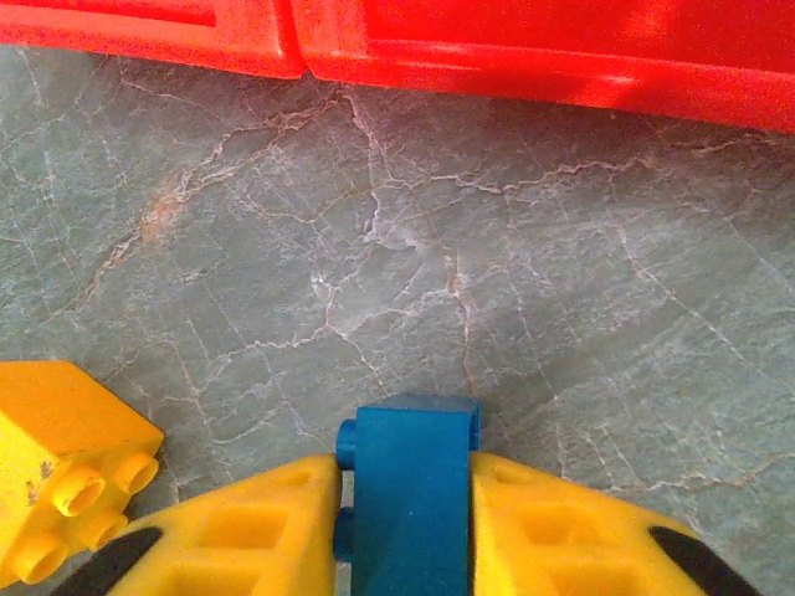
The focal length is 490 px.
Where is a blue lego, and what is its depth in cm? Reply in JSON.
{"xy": [413, 477], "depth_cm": 8.1}
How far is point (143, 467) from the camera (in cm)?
11.6
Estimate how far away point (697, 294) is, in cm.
10.1
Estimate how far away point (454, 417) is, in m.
0.081
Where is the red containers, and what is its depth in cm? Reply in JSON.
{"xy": [523, 56], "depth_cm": 8.1}
